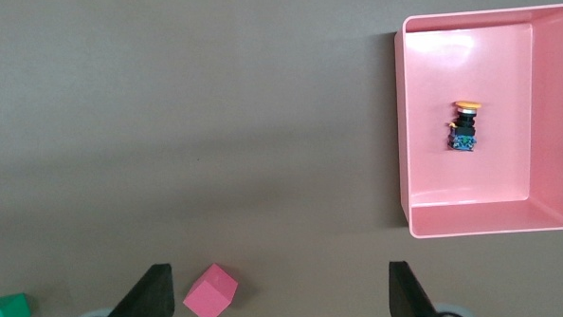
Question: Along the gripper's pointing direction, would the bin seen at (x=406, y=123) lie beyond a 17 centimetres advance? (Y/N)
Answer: Y

